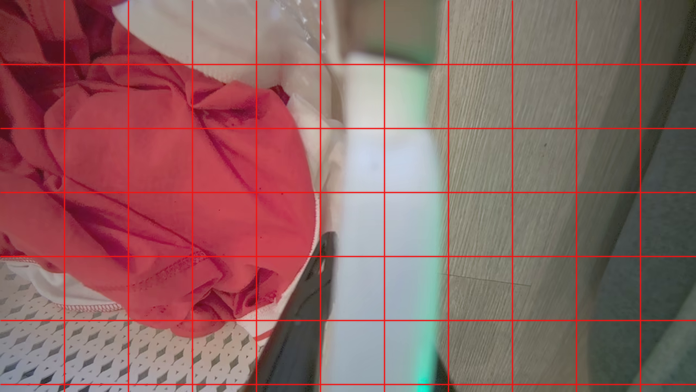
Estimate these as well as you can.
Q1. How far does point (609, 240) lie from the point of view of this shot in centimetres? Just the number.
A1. 27.0

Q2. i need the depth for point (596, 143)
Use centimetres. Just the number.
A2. 24.8

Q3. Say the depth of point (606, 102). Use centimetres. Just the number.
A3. 23.8

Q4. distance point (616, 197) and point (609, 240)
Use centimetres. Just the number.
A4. 4.8

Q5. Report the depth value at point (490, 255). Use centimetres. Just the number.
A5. 29.5

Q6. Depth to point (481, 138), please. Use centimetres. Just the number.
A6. 25.9

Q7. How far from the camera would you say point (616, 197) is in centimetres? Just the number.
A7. 25.6

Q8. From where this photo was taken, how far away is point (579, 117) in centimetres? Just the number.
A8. 24.5

